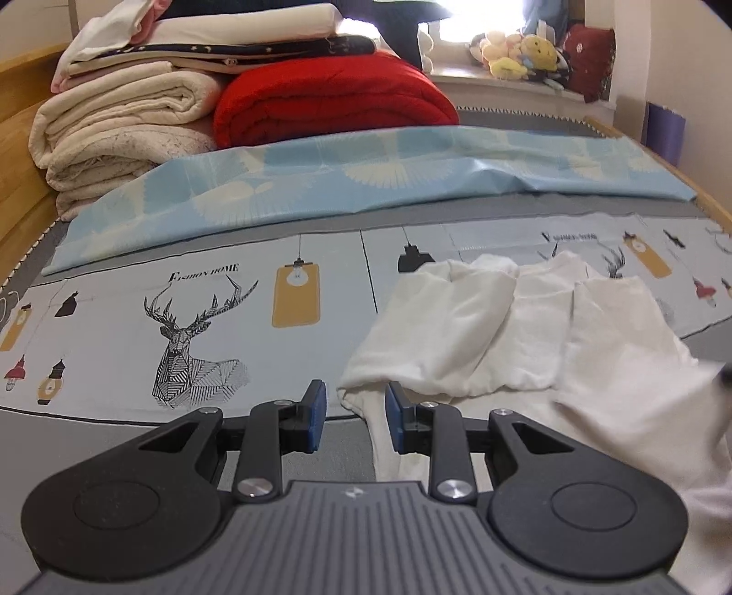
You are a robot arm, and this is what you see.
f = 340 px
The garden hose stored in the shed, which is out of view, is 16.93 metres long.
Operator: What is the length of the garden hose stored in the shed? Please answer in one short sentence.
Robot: The garden hose is 16.93 metres long.
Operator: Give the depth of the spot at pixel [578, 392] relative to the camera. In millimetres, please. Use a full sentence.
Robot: From the viewpoint of this photo, the spot at pixel [578, 392] is 283 millimetres away.
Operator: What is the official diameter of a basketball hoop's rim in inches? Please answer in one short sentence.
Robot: The rim of a basketball hoop is 18 inches in diameter.
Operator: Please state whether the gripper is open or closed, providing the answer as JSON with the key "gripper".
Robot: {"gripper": "open"}
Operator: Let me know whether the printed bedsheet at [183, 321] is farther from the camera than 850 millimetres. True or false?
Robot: false
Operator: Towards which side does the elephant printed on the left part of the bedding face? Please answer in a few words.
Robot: It is a deer, not an elephant.
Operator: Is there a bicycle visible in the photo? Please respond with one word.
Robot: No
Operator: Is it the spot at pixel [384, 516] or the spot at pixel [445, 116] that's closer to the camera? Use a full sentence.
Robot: Checking the spot at pixel [384, 516] against the spot at pixel [445, 116], the one with less depth is the spot at pixel [384, 516].
